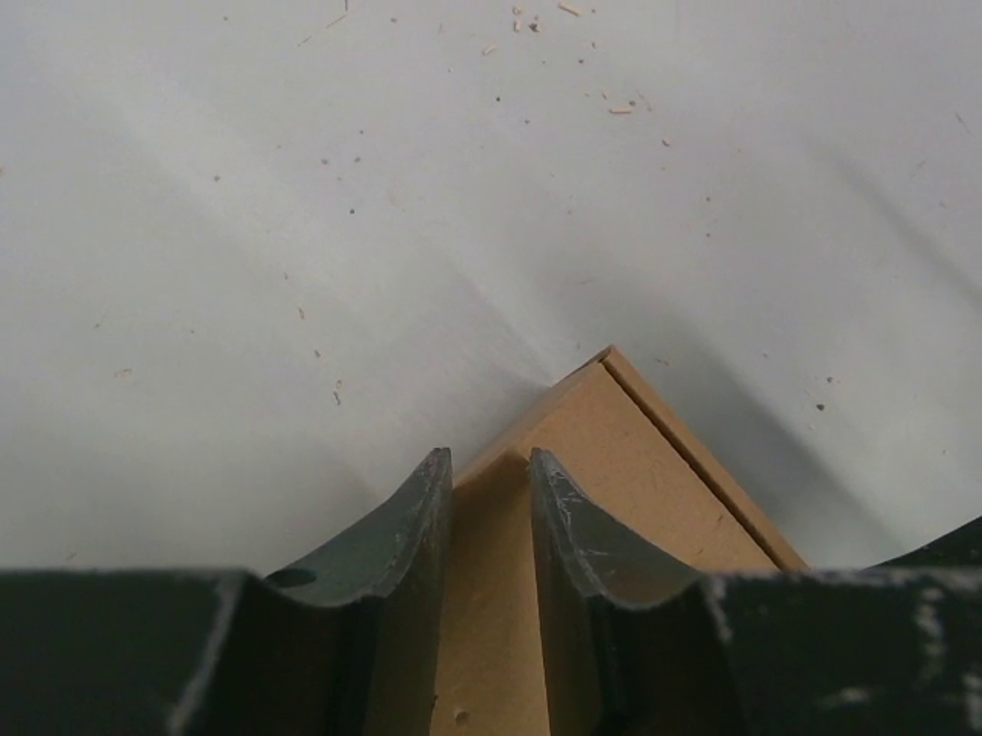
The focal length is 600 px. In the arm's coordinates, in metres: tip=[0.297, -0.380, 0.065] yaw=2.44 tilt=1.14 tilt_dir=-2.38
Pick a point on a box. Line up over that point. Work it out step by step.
Box: at (605, 422)
Going straight down, the gripper lands at: (482, 447)
Offset right in the picture ≈ 0.033 m
Offset up in the picture ≈ 0.007 m
Picture right, in the arm's axes = (cos(yaw), sin(yaw)) = (cos(2.44), sin(2.44)) = (-0.764, 0.645)
Picture up, in the arm's axes = (-sin(yaw), cos(yaw)) = (-0.645, -0.764)
Move = offset right · picture right + offset up · picture up = 0.033 · (-0.764, 0.645) + 0.007 · (-0.645, -0.764) = (-0.030, 0.016) m
New position = tip + move = (0.297, -0.380) + (-0.030, 0.016) = (0.267, -0.364) m
Length of the move = √((-0.030)² + 0.016²) = 0.034 m
Lined up before moving (within 0.02 m)? 0.034 ≥ 0.02, so no
